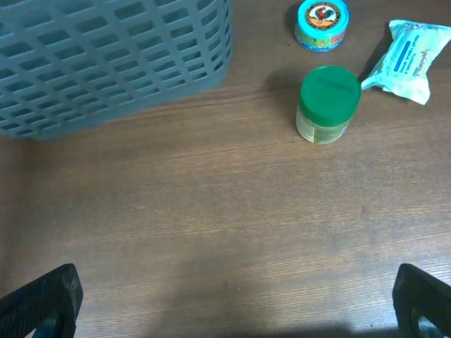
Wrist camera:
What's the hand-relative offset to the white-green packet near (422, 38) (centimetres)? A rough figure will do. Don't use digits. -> right by twenty-four centimetres, then up by six centimetres, then forward by thirty-seven centimetres
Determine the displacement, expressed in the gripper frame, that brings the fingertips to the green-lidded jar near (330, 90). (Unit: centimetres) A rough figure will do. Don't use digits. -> right by ten centimetres, then up by one centimetre, then forward by twenty-seven centimetres
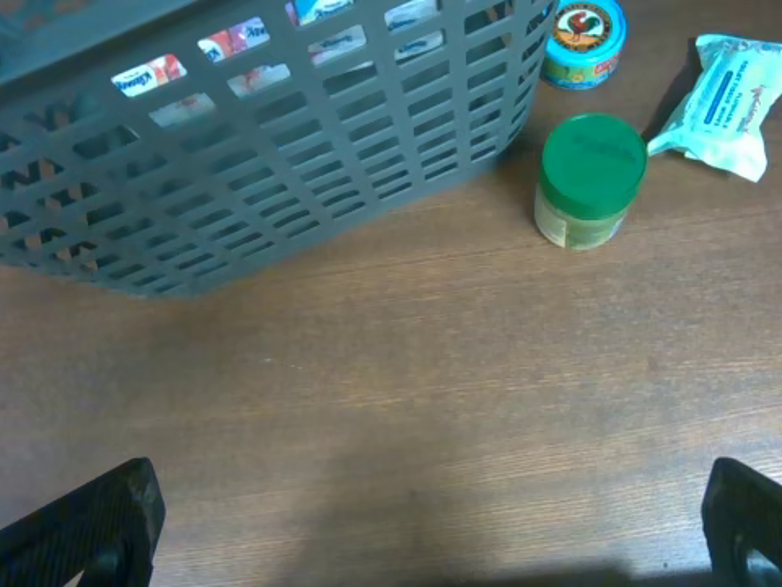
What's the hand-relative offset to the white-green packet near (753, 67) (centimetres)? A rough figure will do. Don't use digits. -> right by twenty-four centimetres, then up by six centimetres, then forward by thirty-seven centimetres
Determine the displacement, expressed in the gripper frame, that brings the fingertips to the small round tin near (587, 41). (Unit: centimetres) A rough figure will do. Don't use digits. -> right by twelve centimetres, then up by eight centimetres, then forward by forty centimetres
